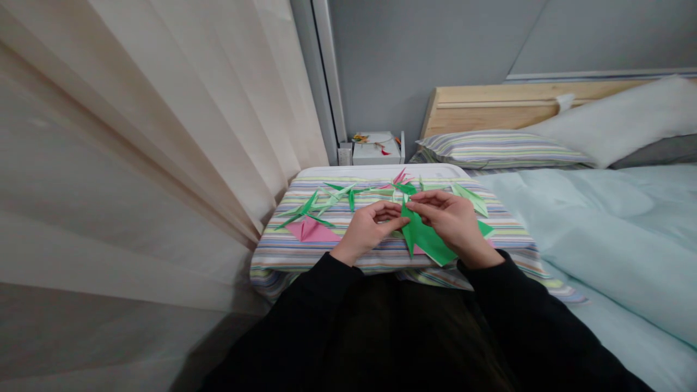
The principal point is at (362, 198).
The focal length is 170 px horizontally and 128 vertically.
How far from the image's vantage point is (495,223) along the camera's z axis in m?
0.329

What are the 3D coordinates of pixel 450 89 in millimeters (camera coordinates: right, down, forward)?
(485, -797, 949)

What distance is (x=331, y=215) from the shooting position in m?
0.360

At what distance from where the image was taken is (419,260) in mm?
291

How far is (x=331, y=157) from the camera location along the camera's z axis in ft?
3.090

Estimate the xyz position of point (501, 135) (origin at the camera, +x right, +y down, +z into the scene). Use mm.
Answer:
(647, -386, 802)

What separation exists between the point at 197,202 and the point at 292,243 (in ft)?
0.516

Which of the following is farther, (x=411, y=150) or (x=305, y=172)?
(x=411, y=150)

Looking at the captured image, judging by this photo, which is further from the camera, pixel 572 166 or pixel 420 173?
pixel 572 166

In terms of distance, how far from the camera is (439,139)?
3.006 feet

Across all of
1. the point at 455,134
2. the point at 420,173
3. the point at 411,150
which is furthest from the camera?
the point at 411,150

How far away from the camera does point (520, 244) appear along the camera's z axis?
30.3 cm

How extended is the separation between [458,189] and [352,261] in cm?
32.0

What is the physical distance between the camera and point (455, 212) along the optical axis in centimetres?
23.6

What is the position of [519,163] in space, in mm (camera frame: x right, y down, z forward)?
(763, -225, 835)

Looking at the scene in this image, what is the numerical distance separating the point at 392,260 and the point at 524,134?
105.3 cm

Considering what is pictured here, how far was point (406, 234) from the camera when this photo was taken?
0.275m

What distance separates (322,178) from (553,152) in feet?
3.568

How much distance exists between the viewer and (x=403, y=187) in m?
0.402

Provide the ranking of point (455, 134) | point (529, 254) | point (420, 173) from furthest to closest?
point (455, 134) > point (420, 173) > point (529, 254)

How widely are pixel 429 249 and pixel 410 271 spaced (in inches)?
5.50

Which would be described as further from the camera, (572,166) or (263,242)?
(572,166)

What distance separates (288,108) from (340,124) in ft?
1.889
